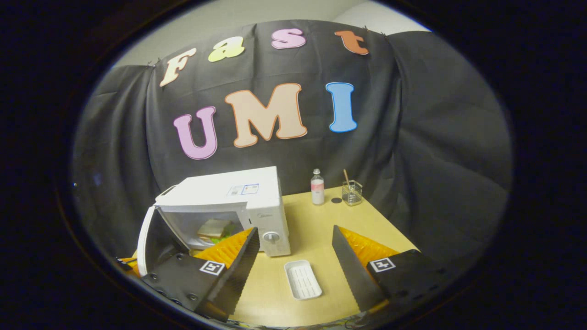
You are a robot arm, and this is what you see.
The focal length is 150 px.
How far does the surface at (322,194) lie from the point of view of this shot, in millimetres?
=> 676 mm
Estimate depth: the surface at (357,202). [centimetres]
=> 64 cm
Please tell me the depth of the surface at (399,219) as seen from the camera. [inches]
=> 33 in
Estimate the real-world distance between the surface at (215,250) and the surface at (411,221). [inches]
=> 45 in
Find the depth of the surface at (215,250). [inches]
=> 3 in
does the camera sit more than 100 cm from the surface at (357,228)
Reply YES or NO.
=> NO
